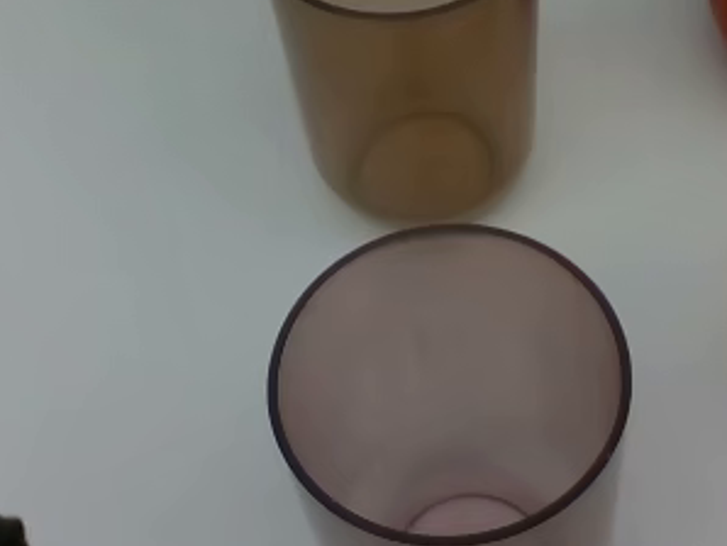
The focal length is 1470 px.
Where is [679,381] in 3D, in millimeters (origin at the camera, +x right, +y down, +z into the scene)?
(87, 30, 406)

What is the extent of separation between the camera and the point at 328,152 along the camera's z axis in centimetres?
41.8

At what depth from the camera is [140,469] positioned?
15.58 inches

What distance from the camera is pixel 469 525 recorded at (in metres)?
0.384

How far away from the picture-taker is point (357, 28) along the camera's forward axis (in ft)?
1.161

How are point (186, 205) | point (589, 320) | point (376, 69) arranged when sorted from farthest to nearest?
1. point (186, 205)
2. point (376, 69)
3. point (589, 320)

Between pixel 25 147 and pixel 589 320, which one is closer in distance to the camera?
pixel 589 320

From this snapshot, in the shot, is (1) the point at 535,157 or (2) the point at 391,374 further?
(1) the point at 535,157

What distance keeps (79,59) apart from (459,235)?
0.200m

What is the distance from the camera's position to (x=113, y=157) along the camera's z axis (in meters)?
0.452

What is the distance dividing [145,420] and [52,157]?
0.314 ft

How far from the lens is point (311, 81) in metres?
0.387

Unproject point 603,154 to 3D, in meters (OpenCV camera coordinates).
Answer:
(0.074, -0.036, 0.449)

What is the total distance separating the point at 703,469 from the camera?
392mm

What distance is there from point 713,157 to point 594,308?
0.158m

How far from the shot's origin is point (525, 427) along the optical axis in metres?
0.360

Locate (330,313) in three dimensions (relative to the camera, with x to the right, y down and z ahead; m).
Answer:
(-0.007, 0.009, 0.316)

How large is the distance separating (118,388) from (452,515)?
3.85 inches

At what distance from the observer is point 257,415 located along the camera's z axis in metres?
0.404

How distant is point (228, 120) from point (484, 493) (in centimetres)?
14.8

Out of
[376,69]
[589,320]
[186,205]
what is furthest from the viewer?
[186,205]
